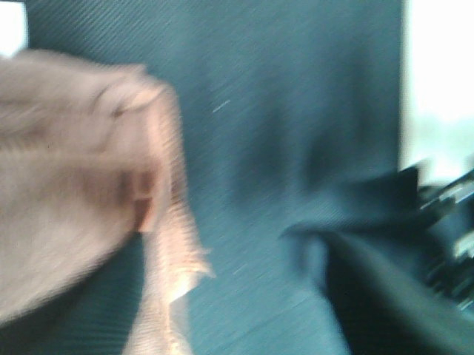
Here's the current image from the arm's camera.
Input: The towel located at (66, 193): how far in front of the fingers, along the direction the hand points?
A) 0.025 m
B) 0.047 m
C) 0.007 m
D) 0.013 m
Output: B) 0.047 m
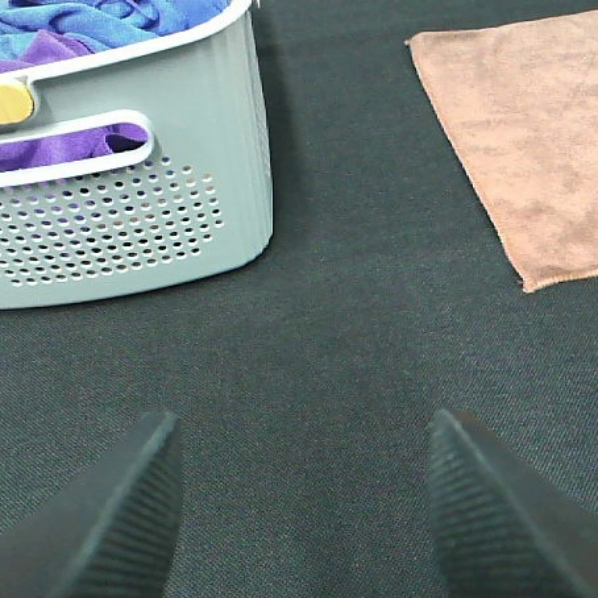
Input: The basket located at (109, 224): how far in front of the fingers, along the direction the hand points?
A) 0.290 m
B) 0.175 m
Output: A) 0.290 m
